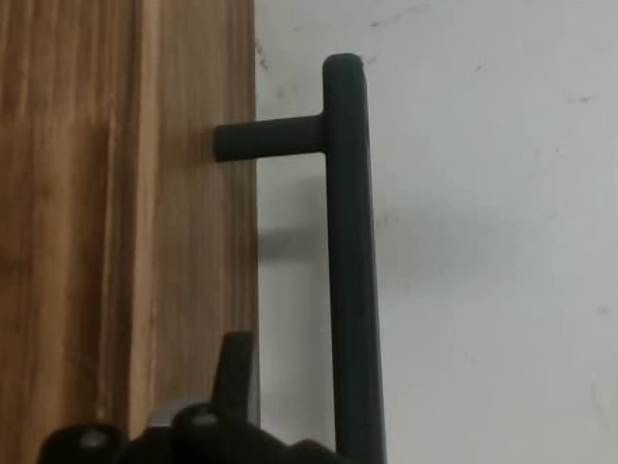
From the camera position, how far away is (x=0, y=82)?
0.246m

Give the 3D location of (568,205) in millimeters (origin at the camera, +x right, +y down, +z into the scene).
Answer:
(100, -10, 331)

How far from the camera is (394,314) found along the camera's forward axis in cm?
33.5

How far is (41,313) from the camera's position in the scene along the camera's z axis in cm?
22.5

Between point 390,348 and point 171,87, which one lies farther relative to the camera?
point 390,348

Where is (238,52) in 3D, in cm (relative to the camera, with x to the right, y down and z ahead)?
(-2.9, -7.4, 34.7)

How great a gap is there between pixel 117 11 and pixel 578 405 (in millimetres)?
210

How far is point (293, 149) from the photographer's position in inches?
11.54

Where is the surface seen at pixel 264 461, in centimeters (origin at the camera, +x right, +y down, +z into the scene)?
(-0.6, 3.1, 11.4)

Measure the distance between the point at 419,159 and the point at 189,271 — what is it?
0.123m

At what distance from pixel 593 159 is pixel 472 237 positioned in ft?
0.183

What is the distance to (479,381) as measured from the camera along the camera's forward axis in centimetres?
32.2

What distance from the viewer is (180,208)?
264 mm

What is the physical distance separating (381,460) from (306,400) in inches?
2.99

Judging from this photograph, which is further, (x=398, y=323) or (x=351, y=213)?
(x=398, y=323)

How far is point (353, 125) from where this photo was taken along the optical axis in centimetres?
28.3

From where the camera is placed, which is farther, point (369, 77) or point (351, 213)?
point (369, 77)

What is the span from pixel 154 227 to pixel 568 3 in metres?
0.209

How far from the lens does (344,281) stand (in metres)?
0.272

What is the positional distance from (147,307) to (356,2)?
0.196 meters

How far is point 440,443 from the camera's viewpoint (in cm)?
31.9
